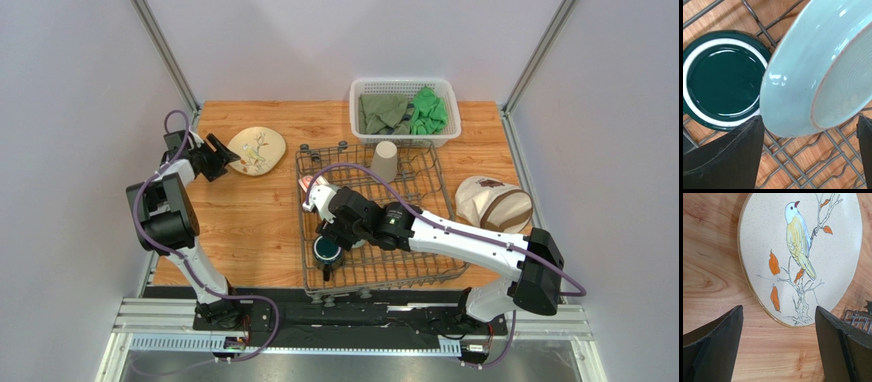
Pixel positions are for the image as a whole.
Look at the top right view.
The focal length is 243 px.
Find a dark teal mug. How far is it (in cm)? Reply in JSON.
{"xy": [722, 79], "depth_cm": 18.9}
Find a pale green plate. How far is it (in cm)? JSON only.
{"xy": [839, 50], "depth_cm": 16.3}
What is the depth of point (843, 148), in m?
0.326
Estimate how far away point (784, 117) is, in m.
0.184
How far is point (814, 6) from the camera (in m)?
0.145
